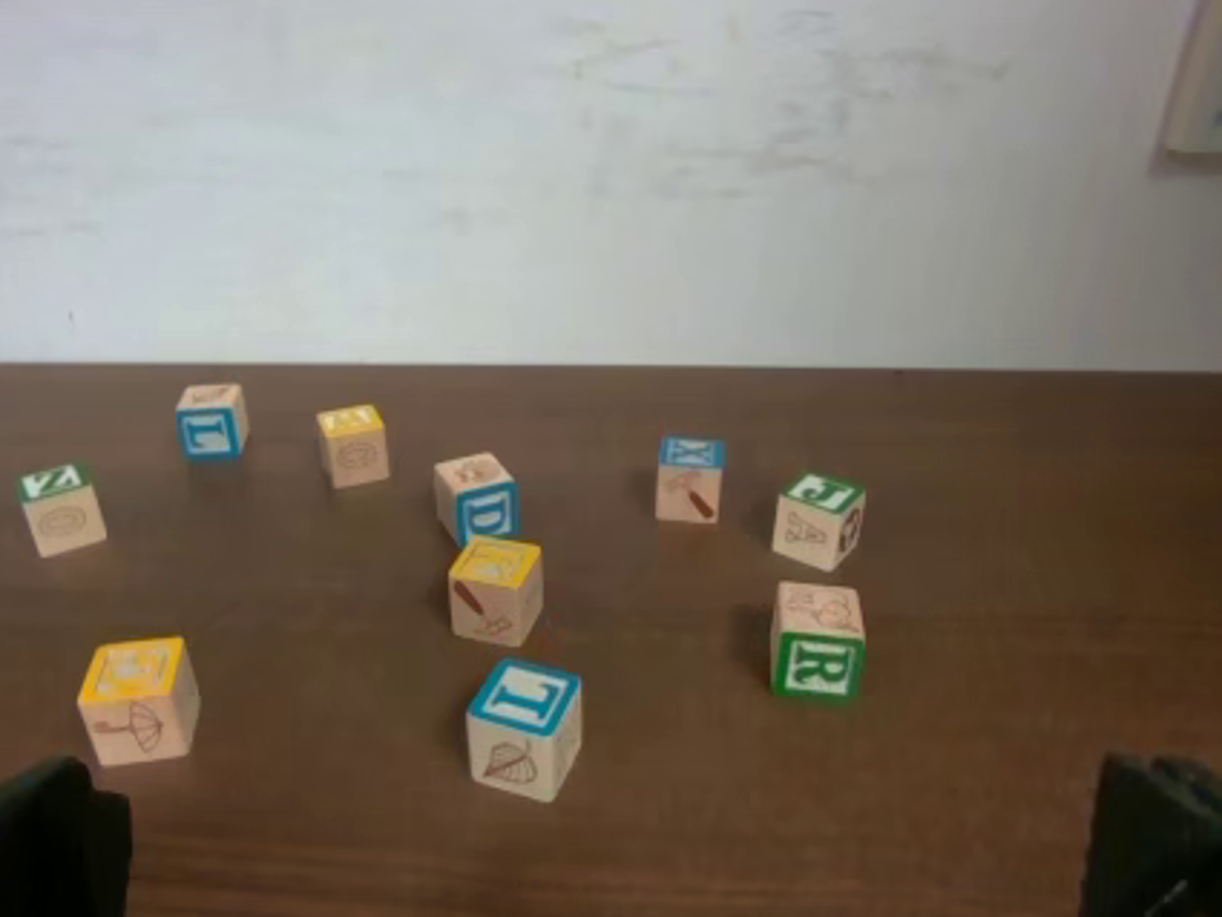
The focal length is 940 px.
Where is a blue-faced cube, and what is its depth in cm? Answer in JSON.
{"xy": [472, 487], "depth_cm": 43.2}
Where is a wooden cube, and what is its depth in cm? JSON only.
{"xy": [142, 697], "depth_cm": 31.4}
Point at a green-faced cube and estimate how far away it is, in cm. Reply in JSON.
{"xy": [818, 504], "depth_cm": 42.3}
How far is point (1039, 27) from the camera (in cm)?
55.2
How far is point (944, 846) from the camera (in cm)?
29.4
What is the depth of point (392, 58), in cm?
54.8
